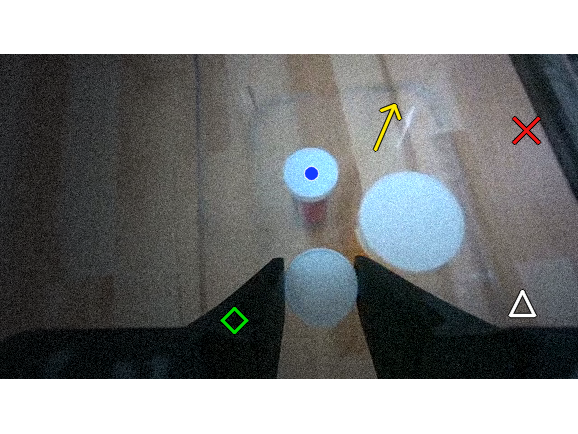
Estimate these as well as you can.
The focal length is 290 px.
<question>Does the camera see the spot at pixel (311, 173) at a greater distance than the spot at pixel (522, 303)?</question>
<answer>no</answer>
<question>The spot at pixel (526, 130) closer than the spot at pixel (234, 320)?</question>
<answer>no</answer>
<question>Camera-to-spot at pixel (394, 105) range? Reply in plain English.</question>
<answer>Estimated at 22.0cm.</answer>
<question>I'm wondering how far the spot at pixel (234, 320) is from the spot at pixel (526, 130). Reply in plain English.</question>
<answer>Roughly 24.8cm in a straight line.</answer>
